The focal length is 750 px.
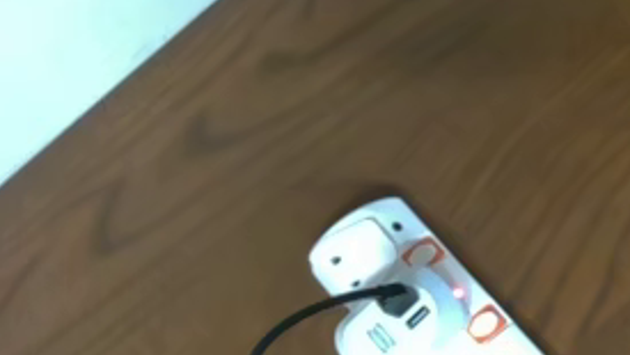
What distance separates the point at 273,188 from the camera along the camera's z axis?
505 millimetres

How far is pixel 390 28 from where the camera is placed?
52.0 centimetres

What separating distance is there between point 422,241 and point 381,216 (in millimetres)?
30

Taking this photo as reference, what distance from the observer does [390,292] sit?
1.292ft

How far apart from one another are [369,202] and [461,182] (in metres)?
0.060

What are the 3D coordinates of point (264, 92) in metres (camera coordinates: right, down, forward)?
(-0.032, -0.058, 0.535)

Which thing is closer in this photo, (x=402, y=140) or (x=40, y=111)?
(x=402, y=140)

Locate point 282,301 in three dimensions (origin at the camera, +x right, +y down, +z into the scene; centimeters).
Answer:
(-1.8, 7.8, 47.5)

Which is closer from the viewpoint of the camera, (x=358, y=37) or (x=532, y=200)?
(x=532, y=200)

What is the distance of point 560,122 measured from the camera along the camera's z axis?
17.92 inches

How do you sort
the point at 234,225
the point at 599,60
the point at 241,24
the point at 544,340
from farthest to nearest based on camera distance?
the point at 241,24, the point at 234,225, the point at 599,60, the point at 544,340

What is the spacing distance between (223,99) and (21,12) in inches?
5.09

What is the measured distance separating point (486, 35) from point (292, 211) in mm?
174

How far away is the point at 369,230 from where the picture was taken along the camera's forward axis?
1.430ft

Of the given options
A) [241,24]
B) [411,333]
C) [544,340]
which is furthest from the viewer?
[241,24]

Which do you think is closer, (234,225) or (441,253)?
(441,253)

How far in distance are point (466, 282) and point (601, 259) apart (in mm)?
83

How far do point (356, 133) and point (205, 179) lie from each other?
0.108 meters

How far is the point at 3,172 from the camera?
1.917 ft

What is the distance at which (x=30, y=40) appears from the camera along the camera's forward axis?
51.9 cm

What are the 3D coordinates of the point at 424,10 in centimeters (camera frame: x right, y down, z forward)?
(7.7, -11.5, 51.6)

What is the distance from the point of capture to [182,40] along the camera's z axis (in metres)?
0.573

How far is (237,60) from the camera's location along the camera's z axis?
552 mm
